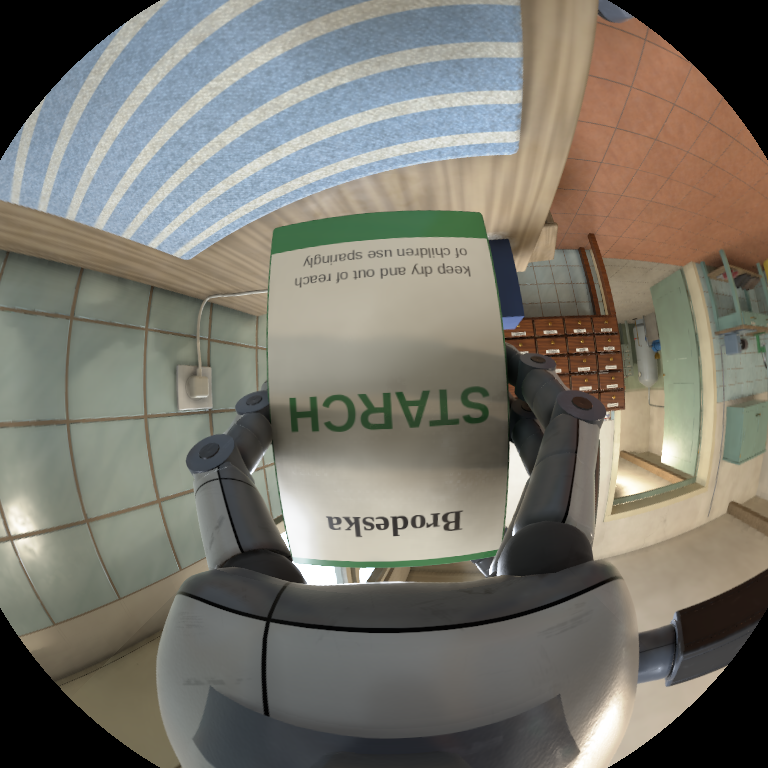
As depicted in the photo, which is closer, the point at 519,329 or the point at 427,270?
the point at 427,270

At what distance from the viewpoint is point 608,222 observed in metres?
1.108

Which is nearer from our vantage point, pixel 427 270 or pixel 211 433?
pixel 427 270

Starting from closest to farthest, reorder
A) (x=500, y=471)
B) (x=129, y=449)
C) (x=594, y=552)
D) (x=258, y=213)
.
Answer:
(x=500, y=471) < (x=258, y=213) < (x=129, y=449) < (x=594, y=552)

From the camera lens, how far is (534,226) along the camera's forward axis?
10.88 inches

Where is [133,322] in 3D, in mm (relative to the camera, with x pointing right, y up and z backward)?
(-419, 103, -301)

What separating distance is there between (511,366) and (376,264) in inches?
2.75

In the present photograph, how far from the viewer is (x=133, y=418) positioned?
30.0 cm

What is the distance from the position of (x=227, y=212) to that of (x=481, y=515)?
31.6cm

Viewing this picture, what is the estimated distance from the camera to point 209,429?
1.508ft

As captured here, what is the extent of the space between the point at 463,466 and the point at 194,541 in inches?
21.87

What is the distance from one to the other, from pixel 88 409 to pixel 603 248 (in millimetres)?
2753

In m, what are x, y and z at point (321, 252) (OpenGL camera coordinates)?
(-0.027, 0.056, -0.103)

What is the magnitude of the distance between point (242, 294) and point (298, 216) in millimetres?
258

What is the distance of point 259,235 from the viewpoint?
281 millimetres

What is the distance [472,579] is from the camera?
1689 millimetres

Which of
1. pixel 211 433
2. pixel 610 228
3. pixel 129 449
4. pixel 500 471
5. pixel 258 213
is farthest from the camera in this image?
pixel 610 228

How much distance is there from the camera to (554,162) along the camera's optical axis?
0.513 feet

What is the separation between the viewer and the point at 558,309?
5.336ft

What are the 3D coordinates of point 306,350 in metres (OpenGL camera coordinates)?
(-0.031, 0.013, -0.102)

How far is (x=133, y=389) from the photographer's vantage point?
0.303 m

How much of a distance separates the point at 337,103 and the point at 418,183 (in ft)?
0.439

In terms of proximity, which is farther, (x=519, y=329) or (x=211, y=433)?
(x=519, y=329)
